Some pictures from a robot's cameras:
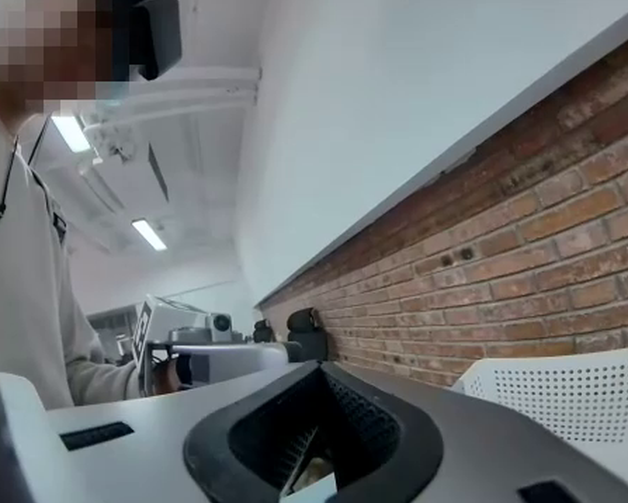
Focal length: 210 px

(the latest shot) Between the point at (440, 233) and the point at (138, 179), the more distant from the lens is the point at (138, 179).
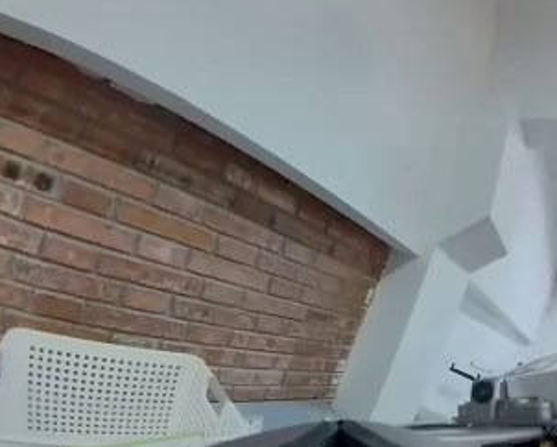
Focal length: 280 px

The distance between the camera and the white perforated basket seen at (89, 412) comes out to 16 inches.
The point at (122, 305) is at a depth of 24 inches.
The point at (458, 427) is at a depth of 5 inches.
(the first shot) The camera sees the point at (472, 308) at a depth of 20 inches.
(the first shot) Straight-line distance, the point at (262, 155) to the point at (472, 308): 63 inches.
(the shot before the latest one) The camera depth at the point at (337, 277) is 46 inches.
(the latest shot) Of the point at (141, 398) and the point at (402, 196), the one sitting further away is the point at (402, 196).
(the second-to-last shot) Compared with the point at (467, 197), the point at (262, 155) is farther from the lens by 41 inches.
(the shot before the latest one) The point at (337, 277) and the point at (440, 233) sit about 27 inches from each other.
